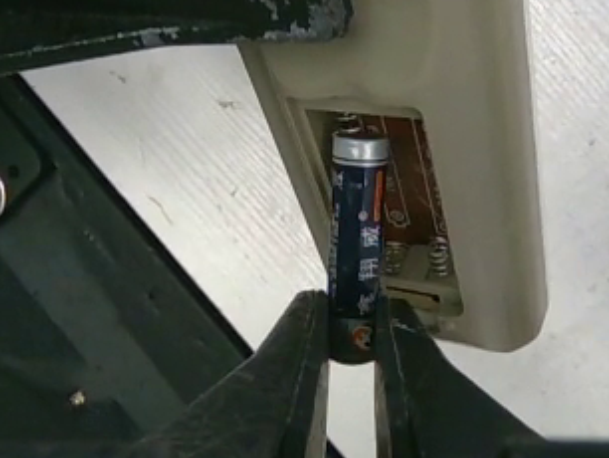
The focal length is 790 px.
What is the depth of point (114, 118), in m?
0.361
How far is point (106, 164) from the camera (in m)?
0.363
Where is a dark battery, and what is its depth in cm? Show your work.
Position in the image: (359, 154)
Opposite edges: (353, 363), (361, 134)
Size in pixels = √((361 − 353)² + (363 − 134)²) = 229 px
Actual size ≈ 4.2 cm
Distance from the camera = focal length × actual size / size in pixels = 790 × 4.2 / 229 = 14.5 cm
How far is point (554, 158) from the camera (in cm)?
32.9
